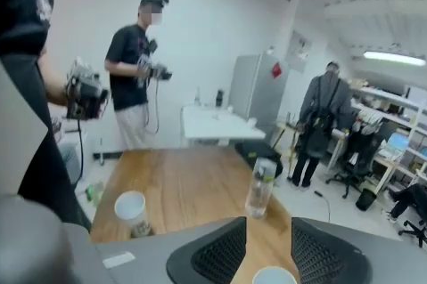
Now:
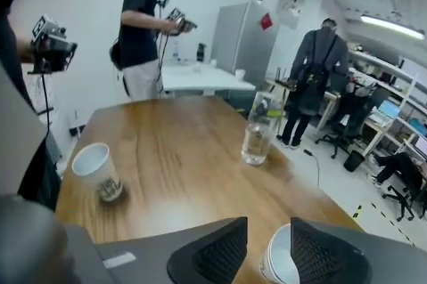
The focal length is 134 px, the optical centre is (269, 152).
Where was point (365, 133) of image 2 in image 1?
[376, 169]
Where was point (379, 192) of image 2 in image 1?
[394, 229]
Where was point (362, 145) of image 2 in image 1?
[374, 181]
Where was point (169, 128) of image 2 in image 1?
[188, 178]
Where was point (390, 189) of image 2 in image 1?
[406, 224]
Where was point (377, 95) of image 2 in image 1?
[385, 129]
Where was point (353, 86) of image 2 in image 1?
[359, 125]
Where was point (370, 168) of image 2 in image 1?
[384, 204]
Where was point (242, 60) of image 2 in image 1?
[255, 107]
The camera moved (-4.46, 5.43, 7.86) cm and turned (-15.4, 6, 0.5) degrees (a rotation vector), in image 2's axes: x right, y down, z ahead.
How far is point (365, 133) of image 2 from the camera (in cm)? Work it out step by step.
Same point in image 1: (376, 169)
Lens distortion: too large to triangulate
Depth by eye ≈ 238.2 cm
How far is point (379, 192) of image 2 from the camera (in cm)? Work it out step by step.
Same point in image 1: (394, 229)
Lens distortion: too large to triangulate
Depth by eye ≈ 160.2 cm
